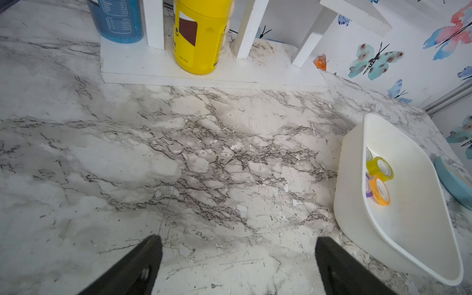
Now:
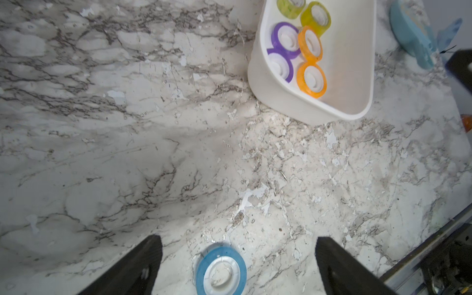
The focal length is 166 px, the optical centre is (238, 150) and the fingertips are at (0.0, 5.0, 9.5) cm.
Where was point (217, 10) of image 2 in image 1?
[308, 153]
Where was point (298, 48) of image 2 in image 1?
[370, 191]
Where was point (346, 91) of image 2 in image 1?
[428, 245]
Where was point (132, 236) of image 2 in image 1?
out of view
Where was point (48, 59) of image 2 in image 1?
[207, 175]
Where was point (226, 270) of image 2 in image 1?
out of view
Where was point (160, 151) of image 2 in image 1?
[266, 268]
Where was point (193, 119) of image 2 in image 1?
[292, 240]
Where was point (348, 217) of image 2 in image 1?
out of view
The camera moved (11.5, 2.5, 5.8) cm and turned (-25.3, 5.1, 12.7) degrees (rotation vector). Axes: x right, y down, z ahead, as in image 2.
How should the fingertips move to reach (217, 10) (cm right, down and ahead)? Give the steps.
Match in image 1: (308, 153)
Lens distortion: small
Corrected for the turn = (308, 153) rotated by (25.3, -5.1, -12.7) degrees = (288, 61)
Shift in x = 288 - 217 = 71 px
Pixels from centre = 288 - 238 = 50 px
Depth = (focal length · move right - pixels from centre · move ahead) / shift = (166 · 11.5 - 50 · 5.8) / 71 = (1909 - 290) / 71 = 1619 / 71 = 22.8 cm
Right of the camera ≈ -2.9 cm
Down from the camera ≈ -18.1 cm
From the fingertips = (right, down, depth) - fingertips = (-2.9, -18.1, 22.8) - (0.0, 5.0, 9.5) = (-2.9, -23.1, 13.3) cm
Would closing now pinch that exact spot? no
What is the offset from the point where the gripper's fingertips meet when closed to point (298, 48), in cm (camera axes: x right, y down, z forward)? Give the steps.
Match in image 1: (370, 191)
Lens distortion: small
Corrected for the turn = (370, 191) rotated by (25.3, -5.1, -12.7) degrees = (348, 89)
Shift in x = 348 - 298 = 50 px
Pixels from centre = 348 - 238 = 110 px
Depth = (focal length · move right - pixels from centre · move ahead) / shift = (166 · 11.5 - 110 · 5.8) / 50 = (1909 - 638) / 50 = 1271 / 50 = 25.4 cm
Right of the camera ≈ 9.2 cm
Down from the camera ≈ -14.6 cm
From the fingertips = (right, down, depth) - fingertips = (9.2, -14.6, 25.4) - (0.0, 5.0, 9.5) = (9.2, -19.6, 15.9) cm
Would closing now pinch that exact spot? no
